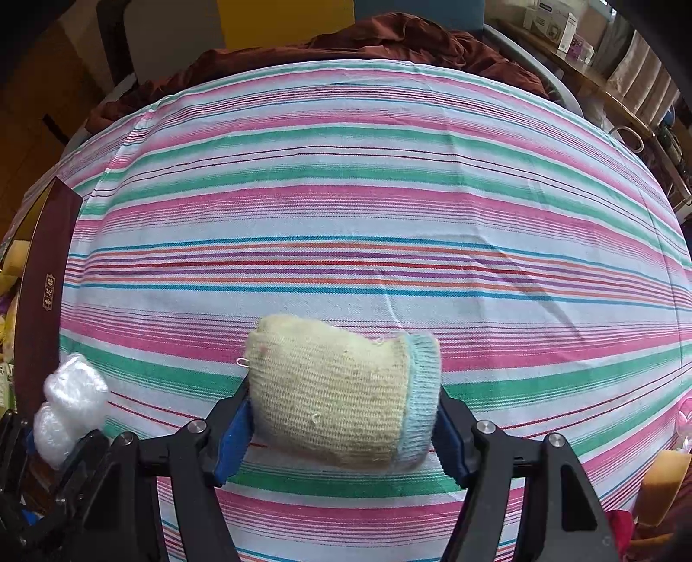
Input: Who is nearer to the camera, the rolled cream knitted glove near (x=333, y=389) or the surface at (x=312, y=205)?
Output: rolled cream knitted glove near (x=333, y=389)
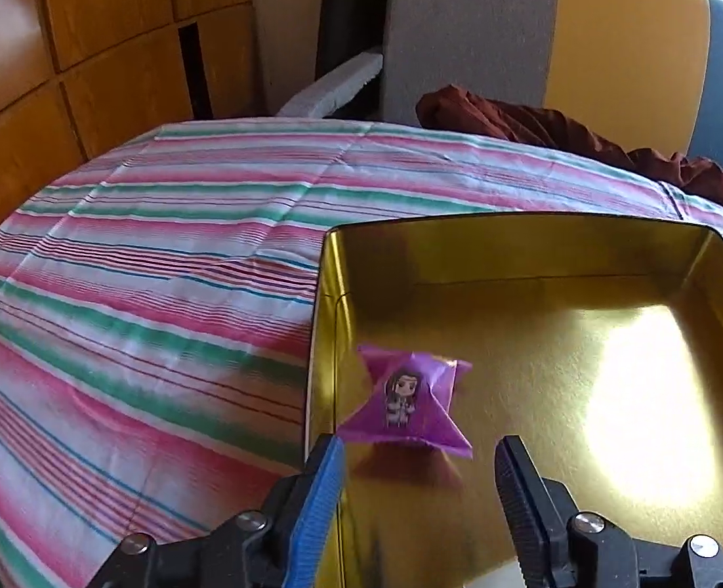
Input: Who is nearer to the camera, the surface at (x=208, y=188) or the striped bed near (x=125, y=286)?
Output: striped bed near (x=125, y=286)
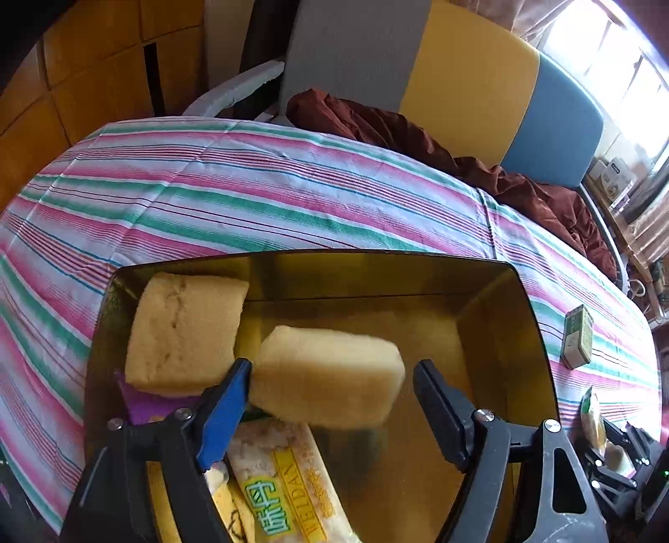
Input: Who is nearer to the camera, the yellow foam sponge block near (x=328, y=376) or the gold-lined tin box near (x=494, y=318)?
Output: yellow foam sponge block
